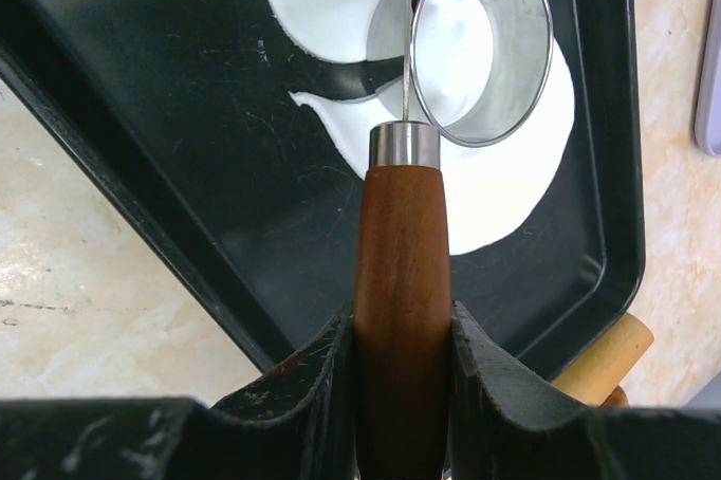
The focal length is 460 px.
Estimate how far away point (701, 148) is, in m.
0.342
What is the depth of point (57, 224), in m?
0.153
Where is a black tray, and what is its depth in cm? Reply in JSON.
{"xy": [135, 68], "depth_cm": 14.7}
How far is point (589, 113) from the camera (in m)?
0.271
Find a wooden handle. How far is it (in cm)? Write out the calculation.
Pixel: (403, 274)
Edges: (354, 325), (450, 325)
Span in the image = 450 - 354 = 96 px
Real span ~ 2.4 cm
Depth = focal length * real span / span in the image = 460 * 2.4 / 96 = 11.5 cm
